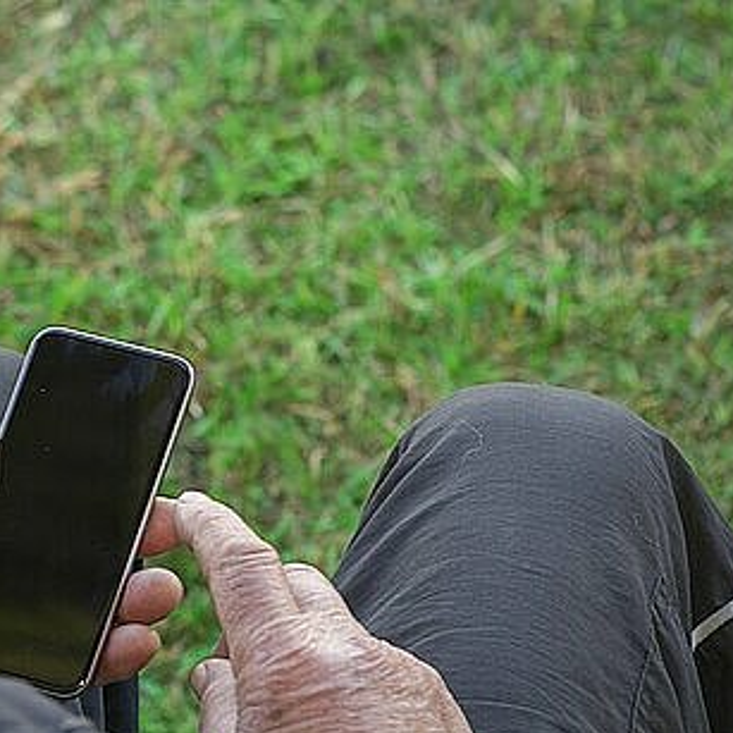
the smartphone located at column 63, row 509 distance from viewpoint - 115.5 centimeters
